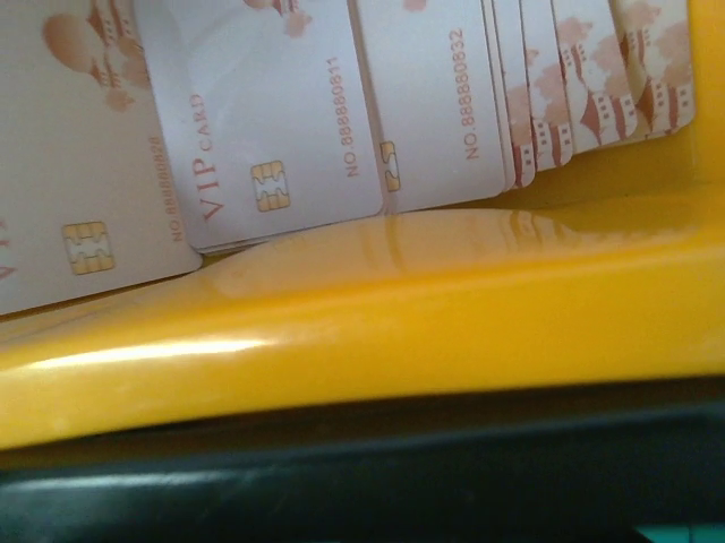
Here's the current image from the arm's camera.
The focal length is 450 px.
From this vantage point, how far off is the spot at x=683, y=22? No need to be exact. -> roughly 9 cm
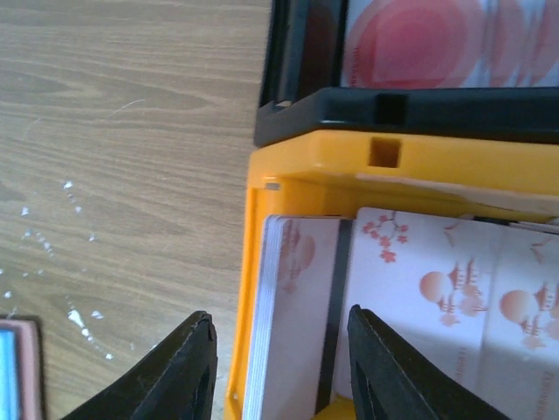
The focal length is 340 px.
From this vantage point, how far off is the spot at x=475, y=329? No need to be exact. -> roughly 13 cm
